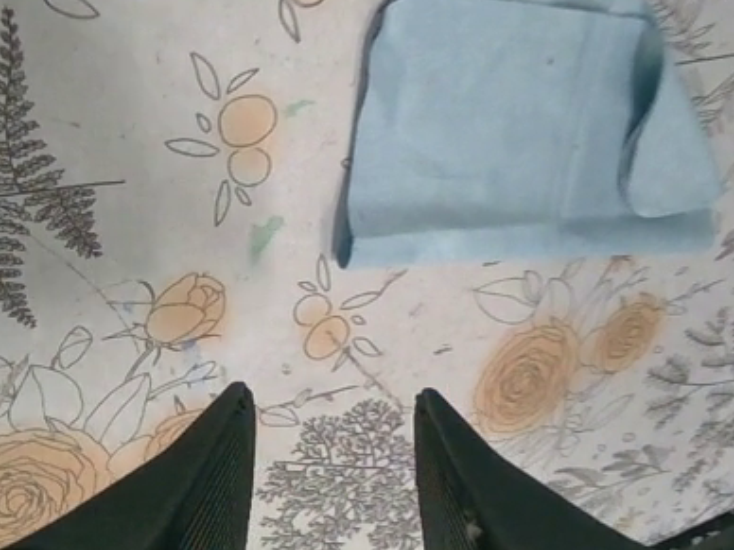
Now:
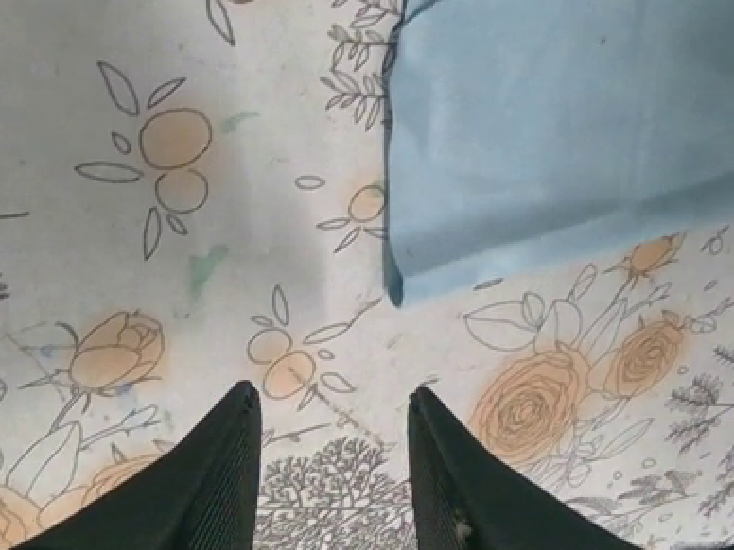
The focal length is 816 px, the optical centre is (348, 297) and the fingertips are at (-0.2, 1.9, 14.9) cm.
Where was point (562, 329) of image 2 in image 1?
[557, 306]
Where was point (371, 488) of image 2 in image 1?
[391, 449]
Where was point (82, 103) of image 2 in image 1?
[175, 86]
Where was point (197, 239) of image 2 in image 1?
[259, 209]
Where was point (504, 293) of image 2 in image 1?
[507, 271]
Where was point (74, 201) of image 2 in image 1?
[162, 172]
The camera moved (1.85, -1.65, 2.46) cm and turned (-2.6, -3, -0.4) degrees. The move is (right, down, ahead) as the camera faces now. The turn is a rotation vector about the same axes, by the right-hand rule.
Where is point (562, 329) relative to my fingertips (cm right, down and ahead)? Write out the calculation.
Same point in image 1: (557, 306)
Lens distortion: small
Without the rotation = (557, 306) rotated by (2.6, 3, 0.4) degrees = (603, 270)
Shift in y = 270 − 329 = -59 px
Pixels from centre = 270 − 297 = -27 px
Depth = (focal length × move down − pixels from centre × move ahead) ÷ shift = (816 × (-1.65) − (-27) × 2.46) ÷ (-59) = (-1346.4 − (-66.42)) ÷ (-59) = -1279.98 ÷ (-59) = 21.7 cm
Right of the camera = (x − centre x) × depth ÷ focal length = (562 − 348) × 21.7 ÷ 816 = 5.7 cm
Down from the camera = (y − centre y) × depth ÷ focal length = (329 − 297) × 21.7 ÷ 816 = 0.9 cm
Offset = (right, down, depth) − fingertips = (5.7, 0.9, 21.7) − (-0.2, 1.9, 14.9) = (5.9, -1.0, 6.8) cm
Is that point where the fingertips would close? no
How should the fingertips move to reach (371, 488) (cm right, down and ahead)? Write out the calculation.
Same point in image 1: (391, 449)
Lens distortion: small
Without the rotation = (391, 449) rotated by (2.6, 3, 0.4) degrees = (433, 412)
Shift in y = 412 − 488 = -76 px
Pixels from centre = 412 − 297 = 115 px
Depth = (focal length × move down − pixels from centre × move ahead) ÷ shift = (816 × (-1.65) − 115 × 2.46) ÷ (-76) = (-1346.4 − 282.9) ÷ (-76) = -1629.3 ÷ (-76) = 21.4 cm
Right of the camera = (x − centre x) × depth ÷ focal length = (371 − 348) × 21.4 ÷ 816 = 0.6 cm
Down from the camera = (y − centre y) × depth ÷ focal length = (488 − 297) × 21.4 ÷ 816 = 5.0 cm
Offset = (right, down, depth) − fingertips = (0.6, 5.0, 21.4) − (-0.2, 1.9, 14.9) = (0.8, 3.1, 6.5) cm
Is that point where the fingertips would close? no
